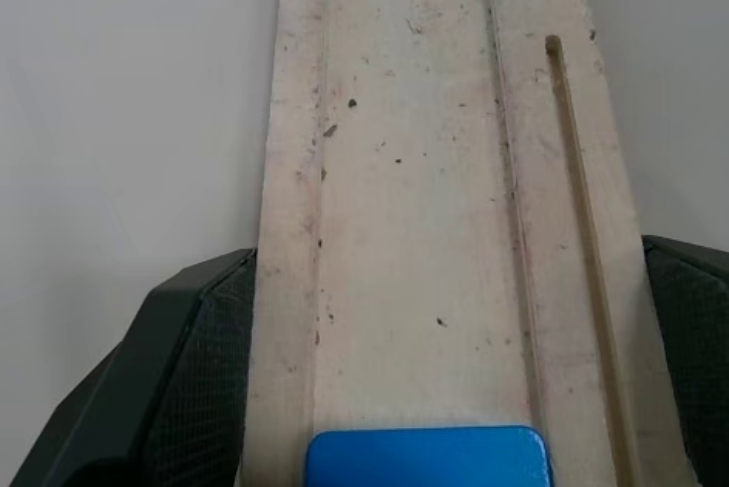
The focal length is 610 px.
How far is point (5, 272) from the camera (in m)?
0.102
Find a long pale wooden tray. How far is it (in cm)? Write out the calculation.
Location: (451, 272)
Endpoints: (258, 263), (643, 263)
Span in pixels = 643 − 258 = 385 px
True span ≈ 6.1 cm
Depth = focal length × true span / span in pixels = 610 × 6.1 / 385 = 9.7 cm
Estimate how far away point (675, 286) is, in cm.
8.7
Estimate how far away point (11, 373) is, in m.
0.094
